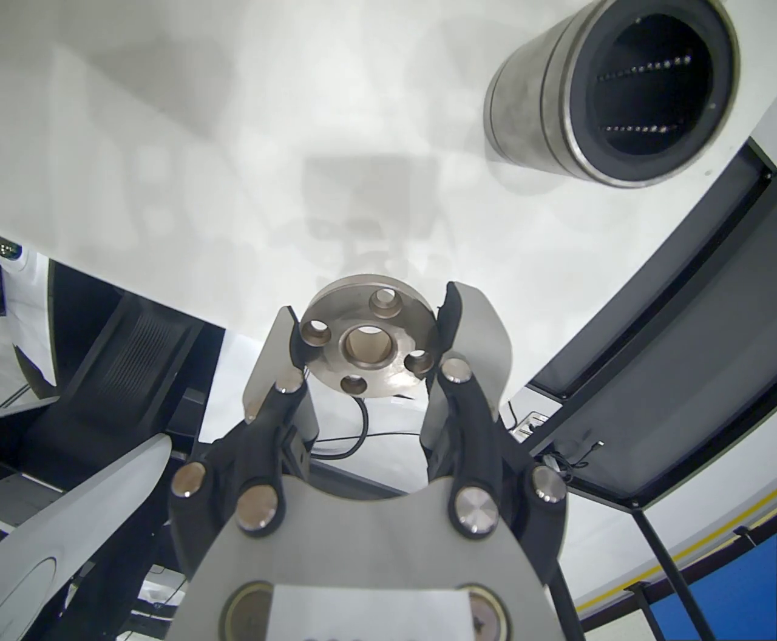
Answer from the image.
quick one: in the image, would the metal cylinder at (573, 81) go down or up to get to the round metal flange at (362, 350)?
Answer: Down
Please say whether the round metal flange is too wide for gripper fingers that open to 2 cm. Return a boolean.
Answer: True
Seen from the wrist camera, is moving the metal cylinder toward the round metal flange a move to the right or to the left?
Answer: Left
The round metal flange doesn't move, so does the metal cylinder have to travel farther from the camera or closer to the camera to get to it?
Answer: Farther
